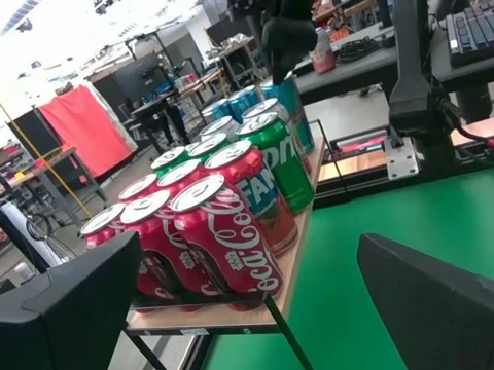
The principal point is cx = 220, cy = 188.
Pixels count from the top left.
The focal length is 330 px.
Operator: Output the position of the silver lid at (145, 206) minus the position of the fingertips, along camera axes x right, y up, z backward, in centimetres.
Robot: -8.2, 0.2, -21.1
